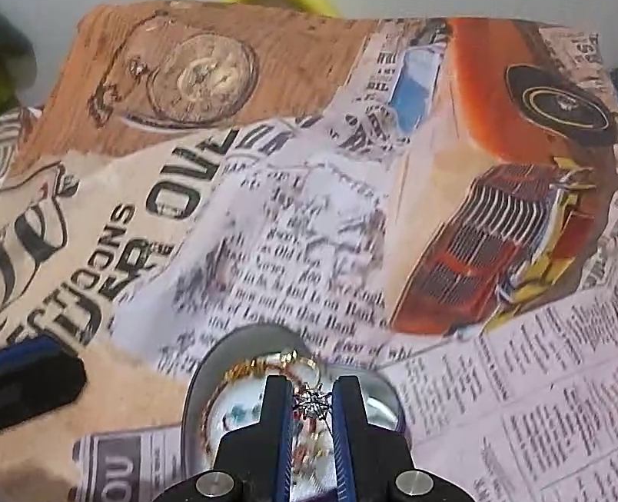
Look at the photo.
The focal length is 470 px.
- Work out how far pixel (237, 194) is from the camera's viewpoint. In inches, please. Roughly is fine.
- 12 inches
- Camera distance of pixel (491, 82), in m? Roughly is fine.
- 0.52 meters
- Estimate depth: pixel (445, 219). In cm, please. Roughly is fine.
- 29 centimeters
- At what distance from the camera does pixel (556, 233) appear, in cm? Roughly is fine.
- 29 centimeters
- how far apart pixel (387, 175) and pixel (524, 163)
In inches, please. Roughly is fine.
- 8 inches
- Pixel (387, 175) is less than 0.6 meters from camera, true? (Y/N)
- Y
